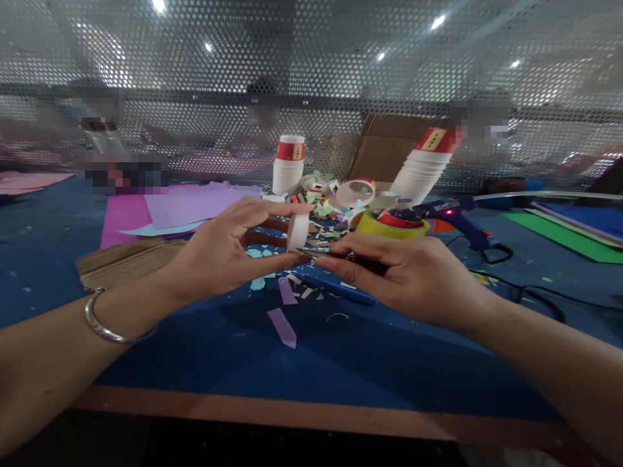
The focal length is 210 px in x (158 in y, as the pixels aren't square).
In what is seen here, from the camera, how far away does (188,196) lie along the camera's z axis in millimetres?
438

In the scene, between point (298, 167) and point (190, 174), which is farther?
point (190, 174)

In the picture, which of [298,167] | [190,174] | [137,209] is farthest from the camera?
[190,174]

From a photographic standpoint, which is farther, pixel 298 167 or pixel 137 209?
pixel 298 167

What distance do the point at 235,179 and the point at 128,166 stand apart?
0.863ft

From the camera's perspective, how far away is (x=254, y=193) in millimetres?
492

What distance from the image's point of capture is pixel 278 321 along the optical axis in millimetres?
216

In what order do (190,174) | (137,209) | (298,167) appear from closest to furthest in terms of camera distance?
(137,209), (298,167), (190,174)

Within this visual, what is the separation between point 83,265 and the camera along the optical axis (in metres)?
0.220

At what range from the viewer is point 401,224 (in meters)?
0.334

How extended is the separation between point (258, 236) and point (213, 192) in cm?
34.4

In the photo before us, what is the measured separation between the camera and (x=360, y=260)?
0.195m

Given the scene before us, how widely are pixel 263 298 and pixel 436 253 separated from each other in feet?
0.598

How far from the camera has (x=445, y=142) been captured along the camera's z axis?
399 millimetres

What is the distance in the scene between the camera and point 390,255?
162mm

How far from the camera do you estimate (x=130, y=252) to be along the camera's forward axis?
250 millimetres

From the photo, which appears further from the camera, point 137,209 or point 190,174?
point 190,174

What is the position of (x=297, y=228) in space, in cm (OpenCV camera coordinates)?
(-1.3, -0.5, 17.7)

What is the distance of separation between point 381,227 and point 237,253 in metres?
0.242

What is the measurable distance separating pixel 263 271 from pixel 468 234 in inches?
11.80

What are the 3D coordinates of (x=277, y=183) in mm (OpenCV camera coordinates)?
(-87, -163, 499)

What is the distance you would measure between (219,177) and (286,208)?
0.512 m

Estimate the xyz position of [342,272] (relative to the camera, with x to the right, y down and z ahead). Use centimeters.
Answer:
(2.3, 4.1, 17.0)
